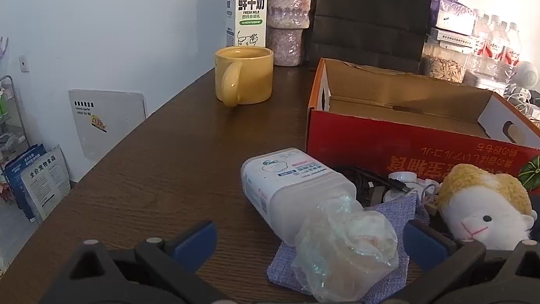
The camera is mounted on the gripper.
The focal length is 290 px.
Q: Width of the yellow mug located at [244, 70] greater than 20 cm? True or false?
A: false
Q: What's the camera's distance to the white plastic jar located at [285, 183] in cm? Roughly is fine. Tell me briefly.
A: The range from the camera to the white plastic jar located at [285, 183] is 21 cm.
